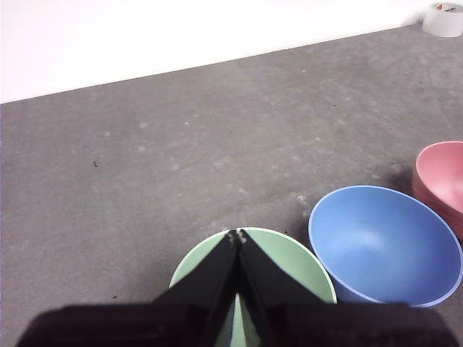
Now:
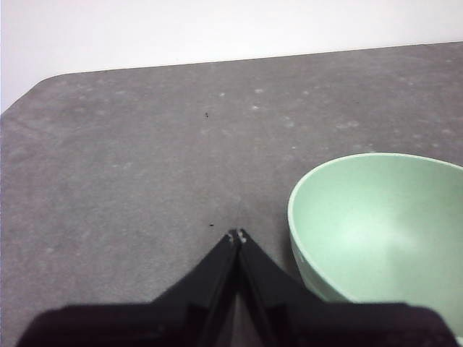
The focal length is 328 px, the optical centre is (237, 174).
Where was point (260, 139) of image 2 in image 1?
[149, 189]
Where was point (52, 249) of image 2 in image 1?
out of view
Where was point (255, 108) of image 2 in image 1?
[142, 149]
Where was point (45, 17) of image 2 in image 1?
out of view
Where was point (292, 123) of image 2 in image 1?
[176, 165]
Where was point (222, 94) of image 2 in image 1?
[107, 133]
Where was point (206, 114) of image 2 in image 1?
[95, 163]
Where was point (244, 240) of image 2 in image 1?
on the gripper
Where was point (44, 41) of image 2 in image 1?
out of view
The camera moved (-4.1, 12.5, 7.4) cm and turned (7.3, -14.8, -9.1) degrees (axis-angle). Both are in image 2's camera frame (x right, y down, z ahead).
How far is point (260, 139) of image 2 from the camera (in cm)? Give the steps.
Match in image 1: (149, 189)
Lens distortion: small
Without the rotation = (149, 189) rotated by (-7.3, 14.8, 9.1) degrees = (231, 223)
Parallax in y = 223 − 139 = 84 px
Pixels from centre = 223 − 174 = 49 px
Depth = (focal length × move down − pixels from centre × move ahead) / parallax = (328 × 12.5 − 49 × 7.4) / 84 = (4100 − 362.6) / 84 = 3737.4 / 84 = 44.5 cm
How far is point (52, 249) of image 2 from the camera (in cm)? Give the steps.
Match in image 1: out of view, so can't triangulate
Depth by eye ≈ 29.3 cm
